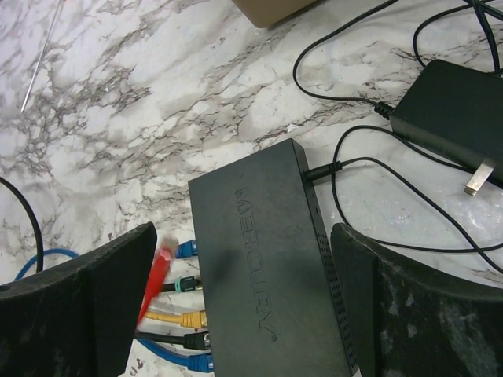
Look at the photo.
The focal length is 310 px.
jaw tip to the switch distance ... 0.08 m.
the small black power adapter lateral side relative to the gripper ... Right.
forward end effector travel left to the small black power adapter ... 0.06 m.
